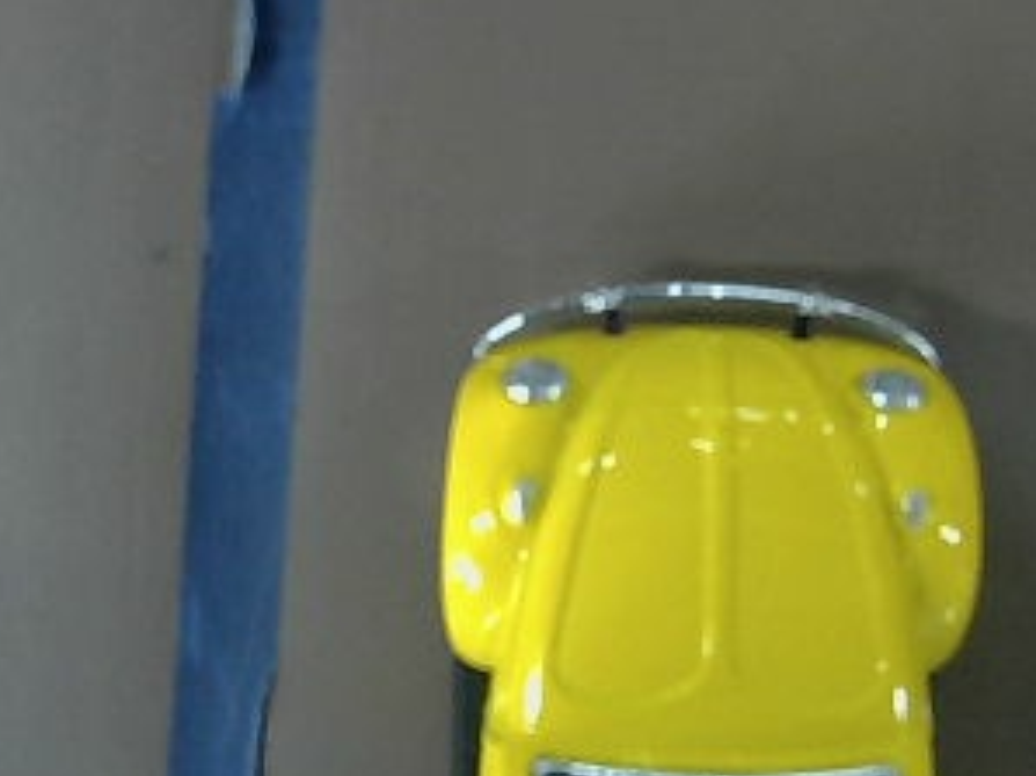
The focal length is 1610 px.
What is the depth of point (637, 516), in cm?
13.7
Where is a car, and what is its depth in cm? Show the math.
Position in the image: (714, 492)
Edge pixels: (478, 734), (929, 734)
Apparent span = 929 - 478 = 451 px
Actual span ≈ 3.8 cm
Distance from the camera = focal length * actual span / apparent span = 1610 * 3.8 / 451 = 13.6 cm
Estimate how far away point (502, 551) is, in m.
0.14
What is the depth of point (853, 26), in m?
0.16
